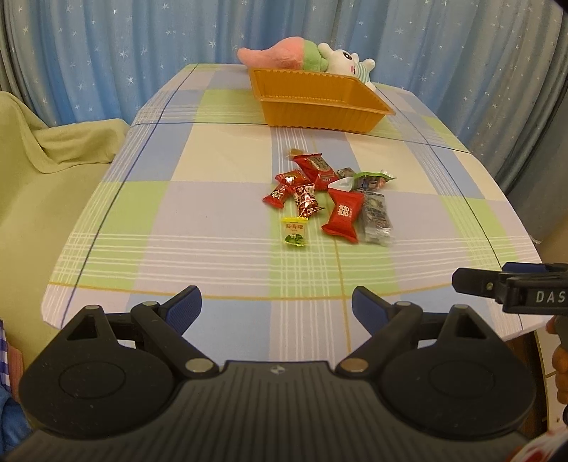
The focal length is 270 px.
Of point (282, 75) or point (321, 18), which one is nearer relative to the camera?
point (282, 75)

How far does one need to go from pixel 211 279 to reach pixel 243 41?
0.83 metres

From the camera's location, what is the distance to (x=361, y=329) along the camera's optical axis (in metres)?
0.25

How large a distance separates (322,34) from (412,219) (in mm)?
694

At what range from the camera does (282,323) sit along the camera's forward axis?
246 millimetres

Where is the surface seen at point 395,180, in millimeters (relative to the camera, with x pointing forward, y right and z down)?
(418, 201, -78)

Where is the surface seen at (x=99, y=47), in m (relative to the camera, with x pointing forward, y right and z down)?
(0.667, -0.682, -0.684)

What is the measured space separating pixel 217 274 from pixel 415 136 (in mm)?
542

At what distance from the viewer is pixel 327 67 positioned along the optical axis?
619 millimetres

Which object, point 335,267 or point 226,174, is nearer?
point 335,267

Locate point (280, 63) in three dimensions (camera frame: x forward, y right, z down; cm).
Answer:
(56.6, 0.8, -40.0)

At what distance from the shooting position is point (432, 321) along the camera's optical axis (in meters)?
0.09

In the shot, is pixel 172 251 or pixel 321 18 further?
pixel 321 18

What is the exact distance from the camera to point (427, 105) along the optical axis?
3.102 ft

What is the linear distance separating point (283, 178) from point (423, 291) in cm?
23.6

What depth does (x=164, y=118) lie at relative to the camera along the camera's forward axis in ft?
1.55

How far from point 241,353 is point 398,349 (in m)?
0.19

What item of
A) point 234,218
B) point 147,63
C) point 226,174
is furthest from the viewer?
point 147,63

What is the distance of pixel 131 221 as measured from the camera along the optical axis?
0.30m

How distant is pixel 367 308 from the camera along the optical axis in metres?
0.12

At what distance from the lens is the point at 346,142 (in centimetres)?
47.5

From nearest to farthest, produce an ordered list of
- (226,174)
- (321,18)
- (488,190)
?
1. (226,174)
2. (488,190)
3. (321,18)

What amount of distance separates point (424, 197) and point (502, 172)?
125.8cm
